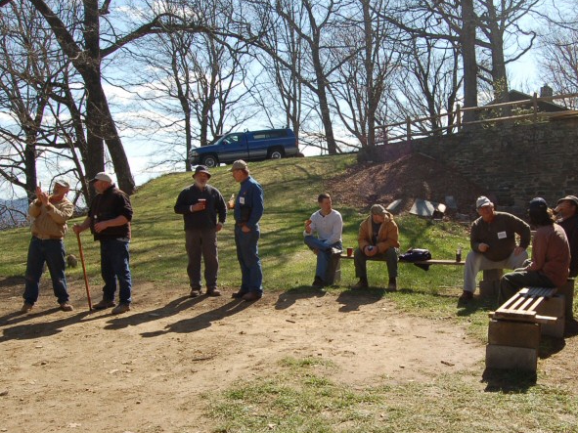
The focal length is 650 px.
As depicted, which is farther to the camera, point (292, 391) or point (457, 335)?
point (457, 335)

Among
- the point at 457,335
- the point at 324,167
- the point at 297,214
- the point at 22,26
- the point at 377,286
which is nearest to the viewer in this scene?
the point at 457,335

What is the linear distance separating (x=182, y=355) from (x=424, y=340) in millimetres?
2359

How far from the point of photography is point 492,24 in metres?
23.9

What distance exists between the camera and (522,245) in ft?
24.8

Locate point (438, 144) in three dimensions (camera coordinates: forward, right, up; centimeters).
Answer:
(2092, 490, 237)

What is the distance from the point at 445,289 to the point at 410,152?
43.2ft

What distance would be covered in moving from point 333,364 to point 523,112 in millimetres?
16919

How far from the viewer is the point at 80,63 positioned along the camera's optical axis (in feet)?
48.4

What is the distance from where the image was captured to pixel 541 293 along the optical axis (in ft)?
20.1

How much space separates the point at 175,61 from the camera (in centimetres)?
3308

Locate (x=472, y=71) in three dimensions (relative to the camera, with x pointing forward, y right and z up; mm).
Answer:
(22951, 6618, 5210)

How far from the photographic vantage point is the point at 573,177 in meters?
18.6

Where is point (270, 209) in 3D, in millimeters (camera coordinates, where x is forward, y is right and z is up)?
(17829, -504, 187)

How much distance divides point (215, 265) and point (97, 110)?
29.7 ft

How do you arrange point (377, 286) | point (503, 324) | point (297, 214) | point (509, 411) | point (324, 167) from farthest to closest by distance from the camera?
point (324, 167) → point (297, 214) → point (377, 286) → point (503, 324) → point (509, 411)

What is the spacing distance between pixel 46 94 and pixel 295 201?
24.5 feet

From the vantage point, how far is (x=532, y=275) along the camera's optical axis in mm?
6567

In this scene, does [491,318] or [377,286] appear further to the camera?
[377,286]

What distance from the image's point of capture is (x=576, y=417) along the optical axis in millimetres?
4115

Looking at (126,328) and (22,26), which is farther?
(22,26)

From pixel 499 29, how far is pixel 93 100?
15.2 meters

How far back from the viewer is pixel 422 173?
19.7 m
